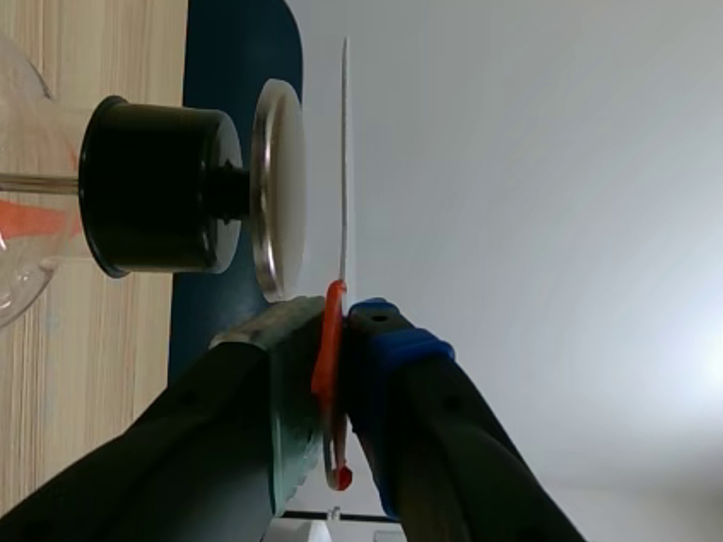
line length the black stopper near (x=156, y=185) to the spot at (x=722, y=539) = 276 centimeters
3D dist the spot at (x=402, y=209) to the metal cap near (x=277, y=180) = 122 centimeters
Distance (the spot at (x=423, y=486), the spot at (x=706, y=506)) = 278 centimeters
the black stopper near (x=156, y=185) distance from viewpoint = 14 centimeters
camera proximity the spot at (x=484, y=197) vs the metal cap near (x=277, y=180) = The metal cap near (x=277, y=180)
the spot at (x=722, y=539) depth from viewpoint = 232 centimeters
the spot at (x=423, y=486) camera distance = 9 centimeters
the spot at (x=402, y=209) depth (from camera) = 137 centimeters
